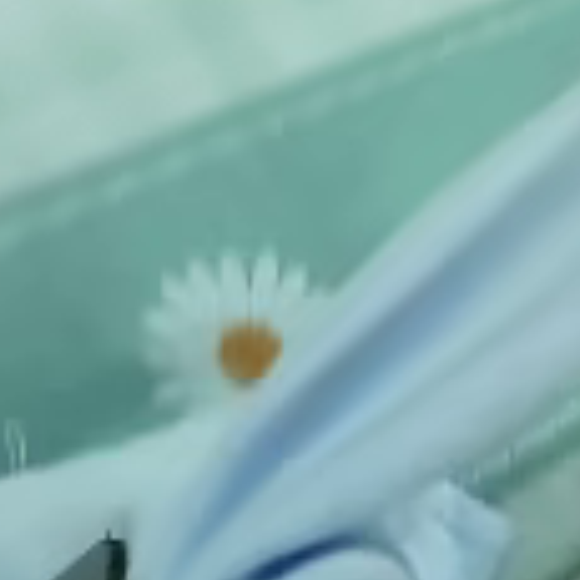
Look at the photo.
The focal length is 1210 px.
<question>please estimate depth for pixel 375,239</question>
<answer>27.2 in.</answer>
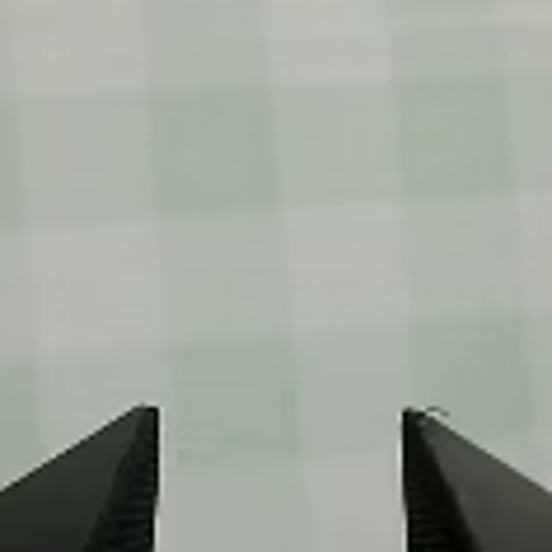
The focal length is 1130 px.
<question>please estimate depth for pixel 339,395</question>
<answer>13.9 in.</answer>
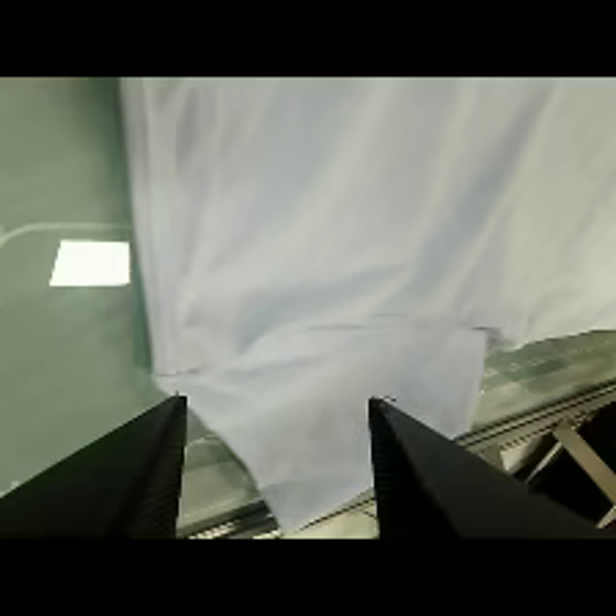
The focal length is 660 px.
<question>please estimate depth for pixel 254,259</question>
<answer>9.9 in.</answer>
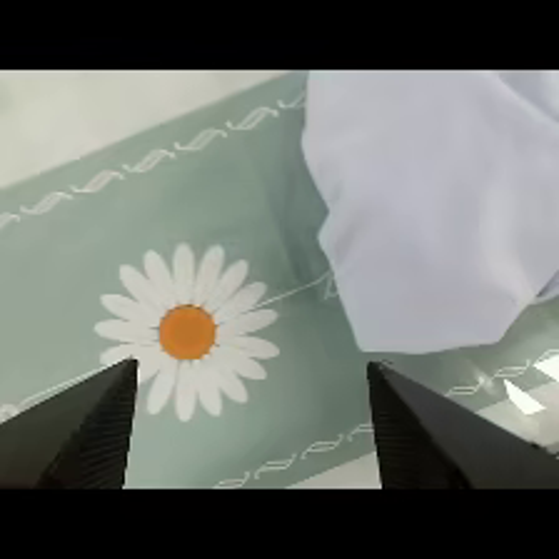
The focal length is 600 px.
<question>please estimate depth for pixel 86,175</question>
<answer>14.9 in.</answer>
